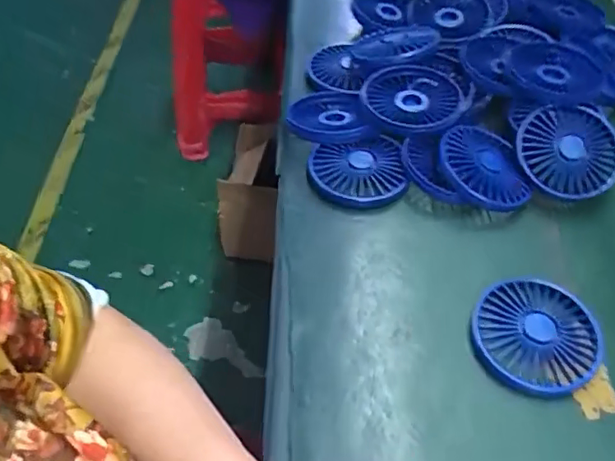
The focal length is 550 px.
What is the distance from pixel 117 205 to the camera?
1.565 metres

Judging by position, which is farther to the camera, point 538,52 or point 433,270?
point 538,52

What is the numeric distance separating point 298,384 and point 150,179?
1.203 metres

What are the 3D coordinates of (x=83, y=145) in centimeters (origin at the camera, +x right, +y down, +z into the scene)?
(-58.9, -22.5, 150.0)

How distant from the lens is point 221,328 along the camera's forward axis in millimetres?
1189

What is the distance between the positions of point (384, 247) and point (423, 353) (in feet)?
0.316

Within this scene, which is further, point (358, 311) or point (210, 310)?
point (210, 310)

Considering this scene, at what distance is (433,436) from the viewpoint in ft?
1.097

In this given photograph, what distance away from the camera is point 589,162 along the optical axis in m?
0.450

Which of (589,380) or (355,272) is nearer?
(589,380)

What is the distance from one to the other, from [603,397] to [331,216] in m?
0.238

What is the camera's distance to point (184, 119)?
1.470 metres

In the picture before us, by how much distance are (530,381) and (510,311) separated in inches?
1.94

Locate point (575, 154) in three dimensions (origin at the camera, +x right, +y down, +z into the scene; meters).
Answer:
(0.229, -0.065, 0.452)

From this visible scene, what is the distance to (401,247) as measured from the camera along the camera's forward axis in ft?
1.393

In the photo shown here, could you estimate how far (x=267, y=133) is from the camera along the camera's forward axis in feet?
4.221

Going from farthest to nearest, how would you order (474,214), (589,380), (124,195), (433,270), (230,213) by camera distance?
(124,195), (230,213), (474,214), (433,270), (589,380)

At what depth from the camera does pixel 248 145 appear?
4.435 ft

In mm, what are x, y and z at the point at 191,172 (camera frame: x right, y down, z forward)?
(-295, -148, 1437)

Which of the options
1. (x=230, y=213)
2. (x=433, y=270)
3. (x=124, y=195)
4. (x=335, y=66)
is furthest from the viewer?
(x=124, y=195)

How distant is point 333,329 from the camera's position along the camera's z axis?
1.263ft

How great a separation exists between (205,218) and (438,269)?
1113 millimetres

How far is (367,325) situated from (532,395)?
0.387 feet
